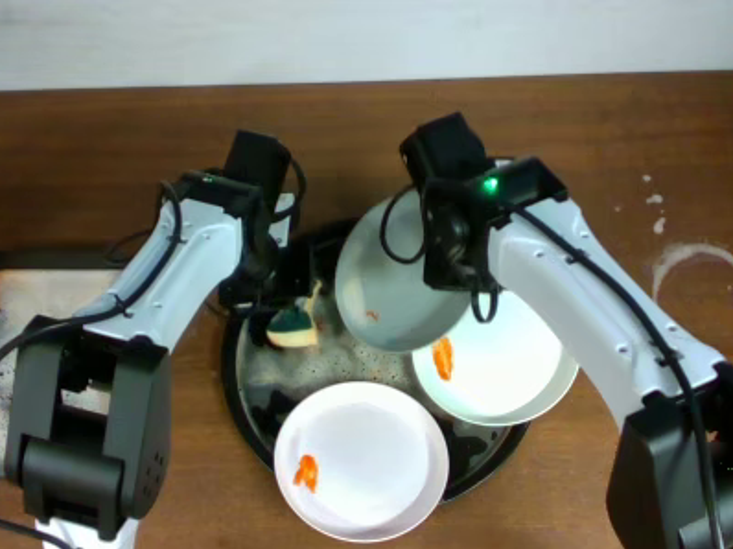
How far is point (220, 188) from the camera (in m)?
0.696
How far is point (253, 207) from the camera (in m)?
0.702
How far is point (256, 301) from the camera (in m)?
0.864
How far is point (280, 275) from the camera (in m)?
0.844
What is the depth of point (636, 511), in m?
0.511
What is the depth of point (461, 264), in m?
0.690
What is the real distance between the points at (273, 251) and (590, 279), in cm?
35.4
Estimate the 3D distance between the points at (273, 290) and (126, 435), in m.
0.348
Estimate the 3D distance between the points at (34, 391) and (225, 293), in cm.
35.5
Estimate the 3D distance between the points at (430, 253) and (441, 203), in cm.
11.1
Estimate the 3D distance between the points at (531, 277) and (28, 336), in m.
0.334
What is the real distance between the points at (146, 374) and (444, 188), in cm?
29.1
